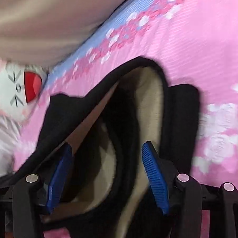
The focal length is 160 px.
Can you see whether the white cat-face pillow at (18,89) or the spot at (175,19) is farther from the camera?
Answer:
the white cat-face pillow at (18,89)
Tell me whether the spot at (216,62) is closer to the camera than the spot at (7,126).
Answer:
yes
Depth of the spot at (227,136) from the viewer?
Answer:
112 mm
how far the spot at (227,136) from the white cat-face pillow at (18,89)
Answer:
937 mm
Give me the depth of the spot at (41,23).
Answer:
411 mm
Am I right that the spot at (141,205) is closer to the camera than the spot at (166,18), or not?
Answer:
yes
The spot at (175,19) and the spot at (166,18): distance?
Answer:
28 mm
